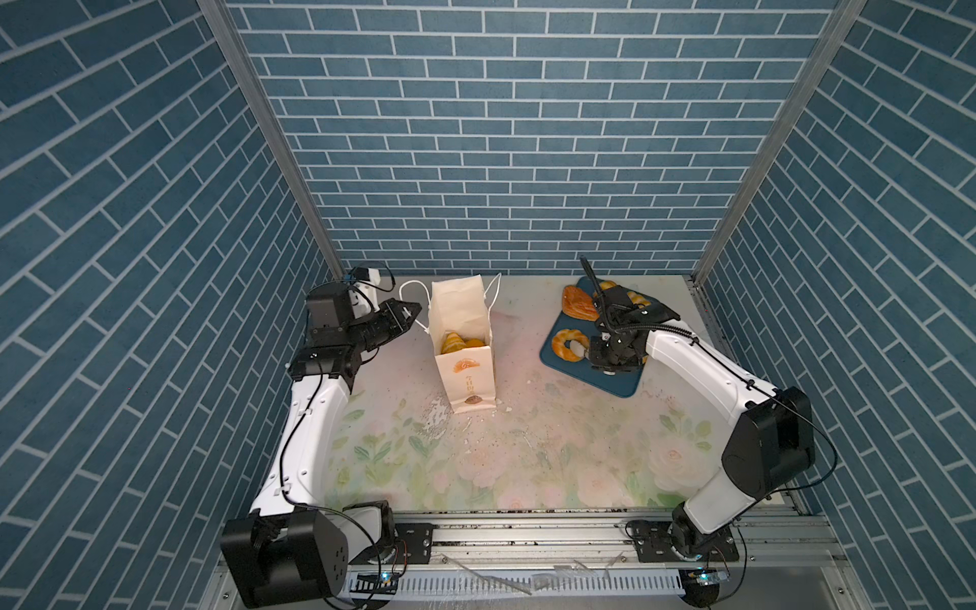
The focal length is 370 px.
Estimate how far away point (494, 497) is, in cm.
81.3
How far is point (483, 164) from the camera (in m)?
0.980
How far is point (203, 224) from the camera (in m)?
0.704
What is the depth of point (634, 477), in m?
0.841
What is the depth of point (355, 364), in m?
0.574
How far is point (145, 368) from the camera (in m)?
0.587
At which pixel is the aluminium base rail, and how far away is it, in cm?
(442, 561), 73.5 cm
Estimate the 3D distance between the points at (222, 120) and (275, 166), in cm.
18.3
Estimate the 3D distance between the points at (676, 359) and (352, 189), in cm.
92.9
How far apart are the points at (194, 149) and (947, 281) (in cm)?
127.9
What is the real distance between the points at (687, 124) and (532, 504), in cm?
95.2
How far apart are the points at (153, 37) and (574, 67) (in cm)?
75.1
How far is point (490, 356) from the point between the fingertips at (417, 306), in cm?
18.3
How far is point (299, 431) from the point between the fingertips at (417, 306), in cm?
35.6
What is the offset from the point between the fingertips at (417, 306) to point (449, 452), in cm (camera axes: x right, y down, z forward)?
5.1, 34.0, 10.8
